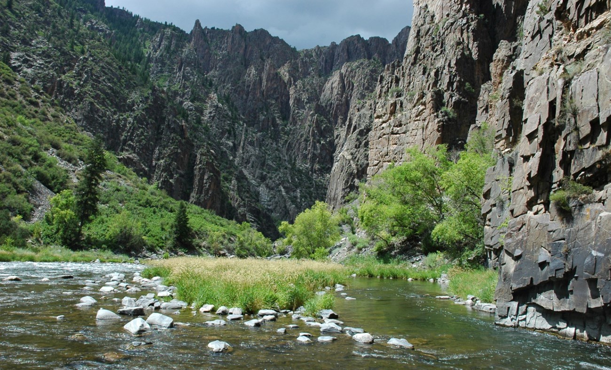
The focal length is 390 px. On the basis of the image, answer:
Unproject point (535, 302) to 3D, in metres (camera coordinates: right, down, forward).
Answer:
(6.98, 3.57, 11.92)

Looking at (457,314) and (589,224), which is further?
(457,314)

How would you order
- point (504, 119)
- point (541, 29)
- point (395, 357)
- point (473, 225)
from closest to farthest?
point (395, 357)
point (541, 29)
point (504, 119)
point (473, 225)

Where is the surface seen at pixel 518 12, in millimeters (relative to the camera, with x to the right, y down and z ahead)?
(38256, -30917, 70500)

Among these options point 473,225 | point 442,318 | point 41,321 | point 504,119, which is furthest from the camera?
point 473,225

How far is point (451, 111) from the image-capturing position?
6769 cm

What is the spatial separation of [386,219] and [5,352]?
37.5 m

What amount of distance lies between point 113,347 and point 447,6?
85593mm

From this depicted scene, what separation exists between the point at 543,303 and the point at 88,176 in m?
53.5

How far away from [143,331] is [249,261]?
1434 centimetres

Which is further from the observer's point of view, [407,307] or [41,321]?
[407,307]

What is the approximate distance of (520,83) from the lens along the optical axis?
23.6 meters

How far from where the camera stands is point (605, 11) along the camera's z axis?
13242mm

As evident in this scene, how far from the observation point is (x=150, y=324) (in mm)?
10703

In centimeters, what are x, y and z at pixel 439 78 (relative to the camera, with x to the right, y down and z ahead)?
(2462, -1968, 7231)

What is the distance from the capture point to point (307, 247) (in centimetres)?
6084

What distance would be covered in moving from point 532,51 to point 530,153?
6.45 meters

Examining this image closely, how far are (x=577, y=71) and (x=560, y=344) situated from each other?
845 cm

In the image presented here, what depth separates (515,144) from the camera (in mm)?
22547

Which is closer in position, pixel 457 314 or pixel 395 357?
pixel 395 357

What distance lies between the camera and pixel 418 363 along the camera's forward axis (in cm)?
833

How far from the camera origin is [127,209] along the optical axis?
6519 centimetres

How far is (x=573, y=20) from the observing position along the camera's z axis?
14508 mm
